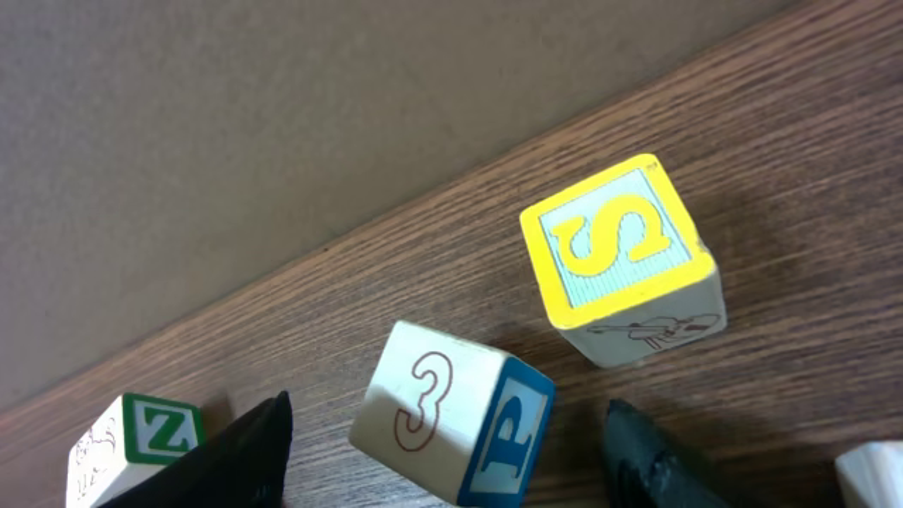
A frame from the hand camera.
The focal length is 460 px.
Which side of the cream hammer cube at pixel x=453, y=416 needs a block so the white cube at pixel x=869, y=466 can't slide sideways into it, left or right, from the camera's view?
Right
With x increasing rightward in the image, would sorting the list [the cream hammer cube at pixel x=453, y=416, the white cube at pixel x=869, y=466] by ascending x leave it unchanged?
Yes
